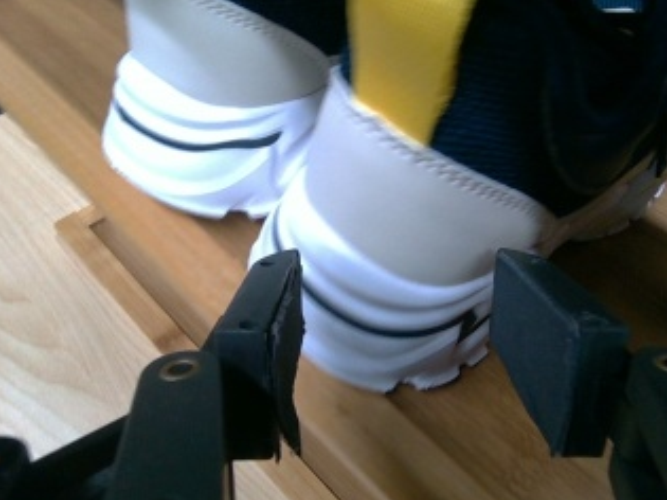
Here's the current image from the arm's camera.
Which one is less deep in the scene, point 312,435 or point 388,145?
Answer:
Point 388,145
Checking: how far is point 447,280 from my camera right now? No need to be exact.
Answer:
12 centimetres
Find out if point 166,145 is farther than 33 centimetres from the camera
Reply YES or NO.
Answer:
NO
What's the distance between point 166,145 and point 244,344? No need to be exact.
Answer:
10 centimetres
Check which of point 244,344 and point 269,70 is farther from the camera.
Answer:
Point 269,70
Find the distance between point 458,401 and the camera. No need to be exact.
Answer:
13 centimetres
